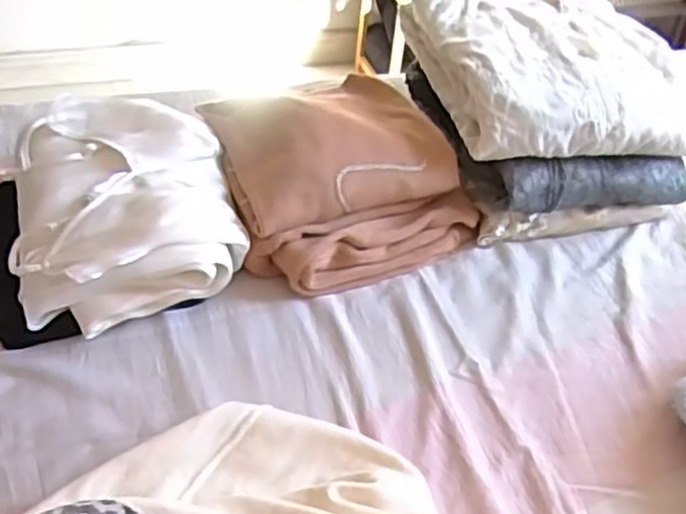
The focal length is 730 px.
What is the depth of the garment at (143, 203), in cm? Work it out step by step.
Opposite edges: (92, 98), (92, 338)
Real span ≈ 23.5 cm
Span in the image = 338 − 98 = 240 px
Depth = focal length × real span / span in the image = 730 × 23.5 / 240 = 71.5 cm
